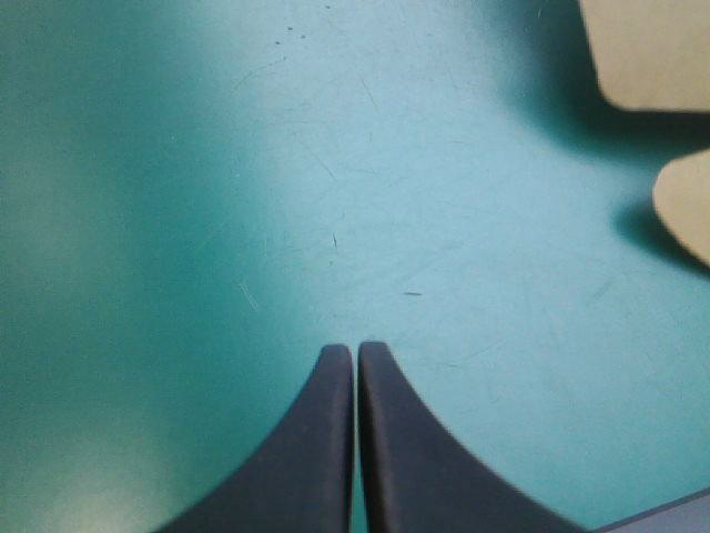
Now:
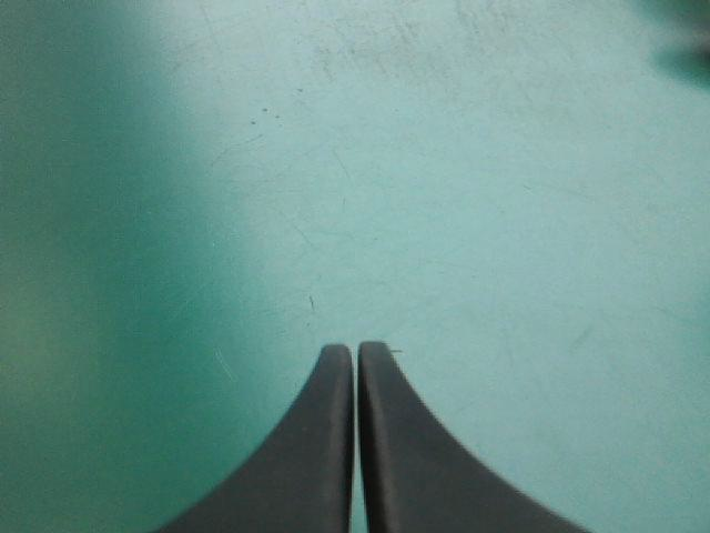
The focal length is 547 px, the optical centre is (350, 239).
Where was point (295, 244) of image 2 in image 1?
[320, 180]
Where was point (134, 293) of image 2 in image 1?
[160, 222]
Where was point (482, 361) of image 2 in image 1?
[498, 308]
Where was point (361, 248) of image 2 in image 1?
[386, 187]
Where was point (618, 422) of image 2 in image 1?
[625, 374]
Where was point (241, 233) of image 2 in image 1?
[265, 165]
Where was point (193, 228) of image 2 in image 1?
[217, 157]
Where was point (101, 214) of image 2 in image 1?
[124, 137]
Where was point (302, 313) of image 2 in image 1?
[324, 251]
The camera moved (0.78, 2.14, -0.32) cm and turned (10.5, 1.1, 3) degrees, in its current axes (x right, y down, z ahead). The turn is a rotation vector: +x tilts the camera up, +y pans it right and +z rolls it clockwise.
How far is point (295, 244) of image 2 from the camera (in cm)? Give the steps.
In image 1: (320, 180)
Lens distortion: small
With the camera's turn undone = (320, 180) rotated by (-10.5, -1.1, -3) degrees = (309, 282)
Disparity in y = 282 − 244 = 38 px
Pixels from centre = 282 − 239 = 43 px
Depth = (focal length × move down − pixels from centre × move ahead) / disparity = (547 × 2.14 − 43 × (-0.32)) / 38 = (1170.58 − (-13.76)) / 38 = 1184.34 / 38 = 31.2 cm
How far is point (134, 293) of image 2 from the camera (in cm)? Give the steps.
In image 1: (160, 222)
Lens distortion: small
With the camera's turn undone = (160, 222) rotated by (-10.5, -1.1, -3) degrees = (148, 334)
Disparity in y = 334 − 293 = 41 px
Pixels from centre = 334 − 239 = 95 px
Depth = (focal length × move down − pixels from centre × move ahead) / disparity = (547 × 2.14 − 95 × (-0.32)) / 41 = (1170.58 − (-30.4)) / 41 = 1200.98 / 41 = 29.3 cm
